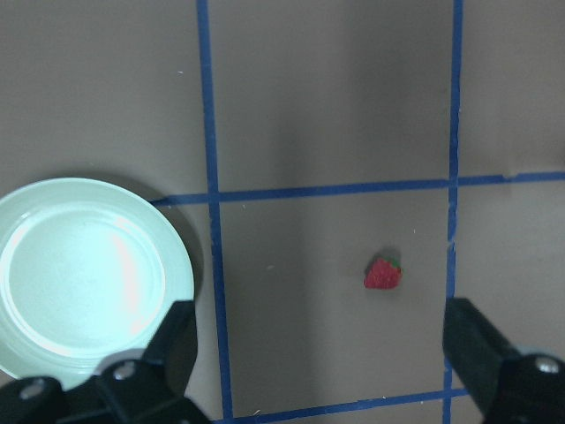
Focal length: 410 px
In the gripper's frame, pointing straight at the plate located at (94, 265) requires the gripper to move down.
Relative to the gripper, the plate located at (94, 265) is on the left.
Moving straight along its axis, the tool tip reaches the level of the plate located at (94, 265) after 208 millimetres.
